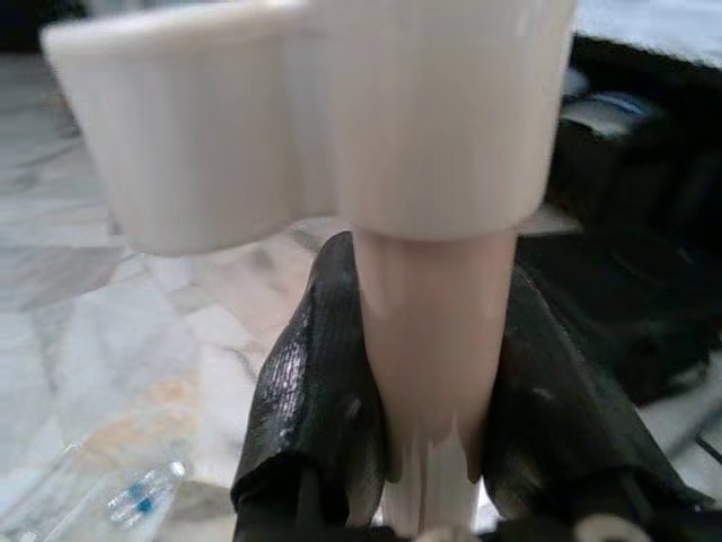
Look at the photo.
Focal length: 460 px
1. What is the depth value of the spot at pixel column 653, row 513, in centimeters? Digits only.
7.5
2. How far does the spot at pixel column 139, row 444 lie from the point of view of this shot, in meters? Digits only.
0.887
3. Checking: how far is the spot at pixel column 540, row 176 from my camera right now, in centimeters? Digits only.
7.6
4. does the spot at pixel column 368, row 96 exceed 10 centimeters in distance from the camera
no
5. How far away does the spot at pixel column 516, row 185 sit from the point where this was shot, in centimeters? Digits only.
7.2
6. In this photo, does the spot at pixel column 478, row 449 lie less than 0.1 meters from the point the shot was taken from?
yes
